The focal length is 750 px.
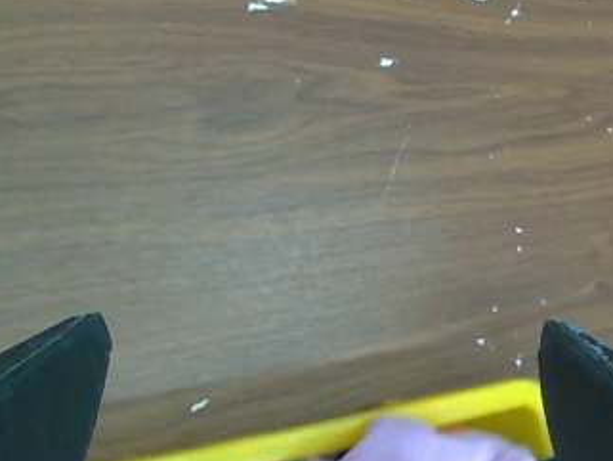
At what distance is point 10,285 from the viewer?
0.332 metres

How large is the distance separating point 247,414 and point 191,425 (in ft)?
0.085

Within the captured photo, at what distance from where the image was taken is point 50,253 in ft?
1.113

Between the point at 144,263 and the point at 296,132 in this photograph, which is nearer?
the point at 144,263

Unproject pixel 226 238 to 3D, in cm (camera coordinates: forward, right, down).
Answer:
(36.4, -3.8, 0.4)

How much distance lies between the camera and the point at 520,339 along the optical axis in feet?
1.328

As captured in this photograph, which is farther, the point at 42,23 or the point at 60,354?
the point at 42,23

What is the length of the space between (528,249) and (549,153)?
6.1 centimetres

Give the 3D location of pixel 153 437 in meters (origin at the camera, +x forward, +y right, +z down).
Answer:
(0.341, -0.068, 0.092)

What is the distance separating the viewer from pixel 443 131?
41.0 centimetres

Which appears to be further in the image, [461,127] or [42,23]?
[461,127]

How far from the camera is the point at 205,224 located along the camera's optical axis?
1.187 ft

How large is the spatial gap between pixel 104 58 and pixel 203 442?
186 mm

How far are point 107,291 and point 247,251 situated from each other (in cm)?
6.7

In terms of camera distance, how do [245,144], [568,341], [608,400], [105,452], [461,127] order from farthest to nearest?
[461,127] > [245,144] > [105,452] > [568,341] > [608,400]

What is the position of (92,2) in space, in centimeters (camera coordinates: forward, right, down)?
(36.1, -10.2, -10.9)

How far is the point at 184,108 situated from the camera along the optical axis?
368mm

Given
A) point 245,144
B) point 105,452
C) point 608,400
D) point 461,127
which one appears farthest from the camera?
point 461,127

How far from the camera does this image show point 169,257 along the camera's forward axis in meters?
0.354

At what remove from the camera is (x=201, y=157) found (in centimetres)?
36.6

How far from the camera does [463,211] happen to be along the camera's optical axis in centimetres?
40.6

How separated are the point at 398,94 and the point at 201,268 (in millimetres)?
144

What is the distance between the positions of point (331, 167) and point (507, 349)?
13.8 cm
